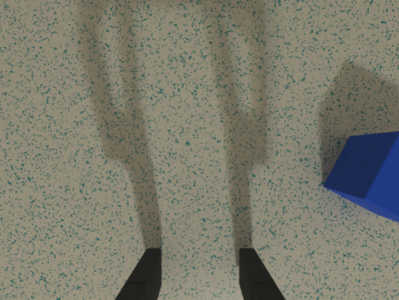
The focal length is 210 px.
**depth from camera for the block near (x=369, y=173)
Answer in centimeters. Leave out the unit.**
10.2

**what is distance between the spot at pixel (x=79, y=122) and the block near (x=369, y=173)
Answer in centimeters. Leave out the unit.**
16.5

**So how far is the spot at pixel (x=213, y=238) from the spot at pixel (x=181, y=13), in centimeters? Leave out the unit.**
14.3

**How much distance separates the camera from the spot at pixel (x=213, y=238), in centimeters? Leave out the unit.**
13.5

